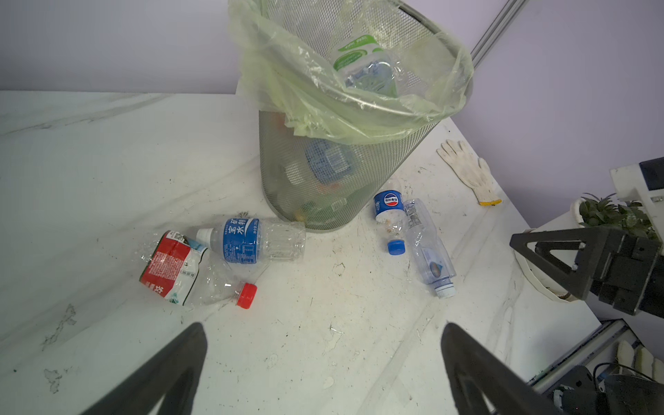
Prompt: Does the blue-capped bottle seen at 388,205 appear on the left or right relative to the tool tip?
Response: Right.

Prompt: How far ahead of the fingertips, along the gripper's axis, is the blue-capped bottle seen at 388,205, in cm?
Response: 34.0cm.

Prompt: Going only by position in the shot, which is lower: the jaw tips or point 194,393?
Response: Point 194,393.

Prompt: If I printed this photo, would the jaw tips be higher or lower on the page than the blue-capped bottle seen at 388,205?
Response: Lower.

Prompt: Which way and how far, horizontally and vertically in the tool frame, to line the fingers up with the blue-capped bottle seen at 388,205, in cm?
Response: Right by 12.6cm, down by 11.6cm.

